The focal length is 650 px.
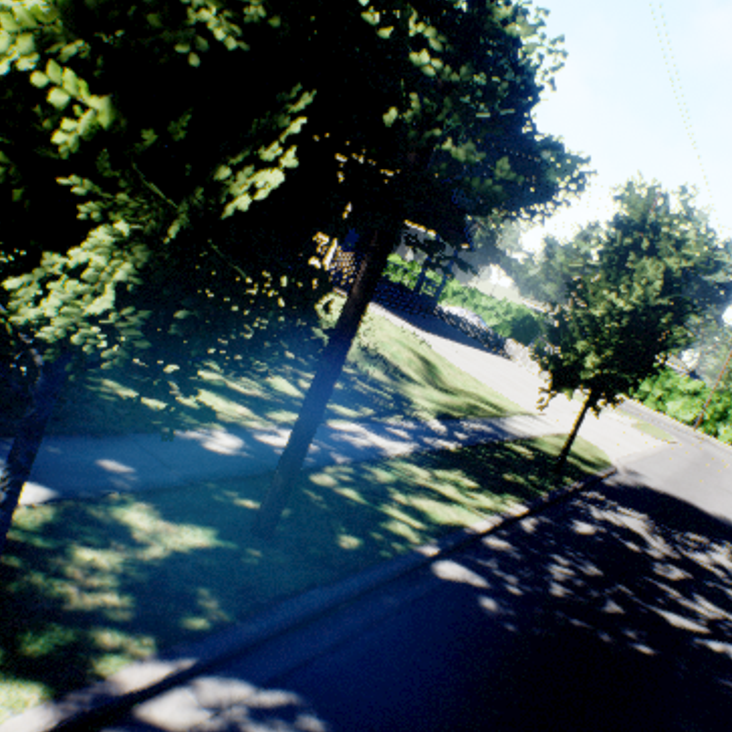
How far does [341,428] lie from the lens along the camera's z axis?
11.1 metres

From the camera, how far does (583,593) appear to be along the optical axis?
8552mm

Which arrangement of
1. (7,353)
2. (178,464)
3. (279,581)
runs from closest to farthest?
(279,581)
(178,464)
(7,353)

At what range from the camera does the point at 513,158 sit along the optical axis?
76.4 metres

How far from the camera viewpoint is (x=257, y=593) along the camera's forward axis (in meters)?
5.63

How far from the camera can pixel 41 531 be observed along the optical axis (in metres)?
5.39

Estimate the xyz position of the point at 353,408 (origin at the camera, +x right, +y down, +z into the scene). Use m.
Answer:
(-0.18, 0.84, 13.12)

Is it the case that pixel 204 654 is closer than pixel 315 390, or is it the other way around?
pixel 204 654

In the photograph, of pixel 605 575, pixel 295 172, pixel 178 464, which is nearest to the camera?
pixel 295 172

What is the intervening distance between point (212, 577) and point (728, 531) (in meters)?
15.1

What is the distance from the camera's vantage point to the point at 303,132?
9.40 ft

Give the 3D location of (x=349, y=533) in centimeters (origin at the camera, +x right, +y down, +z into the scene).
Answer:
(-15, 188, 739)

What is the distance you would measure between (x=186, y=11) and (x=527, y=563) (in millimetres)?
7952

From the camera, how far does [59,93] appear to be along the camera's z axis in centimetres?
272

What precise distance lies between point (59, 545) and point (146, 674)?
1.47 m

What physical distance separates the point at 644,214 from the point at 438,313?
82.7 ft

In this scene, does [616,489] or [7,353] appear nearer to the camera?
[7,353]

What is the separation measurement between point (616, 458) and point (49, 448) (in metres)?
17.1

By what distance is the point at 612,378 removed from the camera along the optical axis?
1304 centimetres

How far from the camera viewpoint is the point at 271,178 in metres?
2.37

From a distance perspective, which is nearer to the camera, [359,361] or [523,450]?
[523,450]

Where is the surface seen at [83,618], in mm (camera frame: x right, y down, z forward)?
(-1878, 1698, 4643)

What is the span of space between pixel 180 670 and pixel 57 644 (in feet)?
2.55
